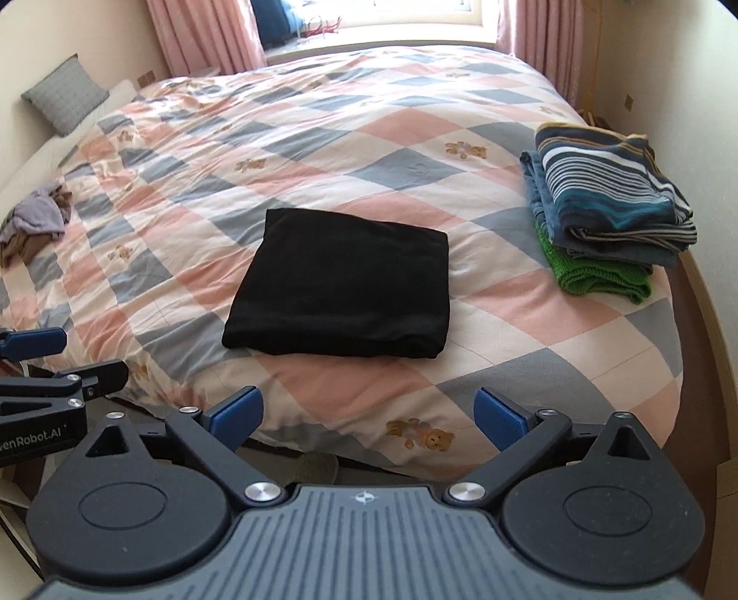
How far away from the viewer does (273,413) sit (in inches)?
16.65

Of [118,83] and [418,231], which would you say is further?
[118,83]

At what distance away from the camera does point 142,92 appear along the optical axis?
121.1 centimetres

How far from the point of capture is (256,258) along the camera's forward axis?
493mm

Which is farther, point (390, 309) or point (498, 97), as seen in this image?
point (498, 97)

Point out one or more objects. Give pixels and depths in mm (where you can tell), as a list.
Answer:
- black garment [346, 286]: 432 mm
- grey cushion [65, 93]
- checked bedspread [323, 139]: 702 mm

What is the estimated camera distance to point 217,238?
0.567 metres

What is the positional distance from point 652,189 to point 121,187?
4.266 ft

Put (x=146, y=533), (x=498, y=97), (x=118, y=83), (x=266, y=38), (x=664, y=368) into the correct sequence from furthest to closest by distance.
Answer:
1. (x=266, y=38)
2. (x=118, y=83)
3. (x=498, y=97)
4. (x=664, y=368)
5. (x=146, y=533)

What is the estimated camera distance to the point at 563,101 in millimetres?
773

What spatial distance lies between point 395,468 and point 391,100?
2.681ft

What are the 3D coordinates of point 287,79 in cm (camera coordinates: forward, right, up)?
(104.7, -30.2, 89.0)

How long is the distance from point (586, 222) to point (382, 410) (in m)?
0.333

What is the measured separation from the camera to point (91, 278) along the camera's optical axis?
1.945ft

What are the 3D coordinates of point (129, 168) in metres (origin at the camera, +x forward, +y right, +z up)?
(0.901, -0.820, 0.511)

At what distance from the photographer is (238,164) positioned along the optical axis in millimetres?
726

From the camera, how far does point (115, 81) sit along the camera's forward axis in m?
1.322

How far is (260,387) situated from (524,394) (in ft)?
1.043
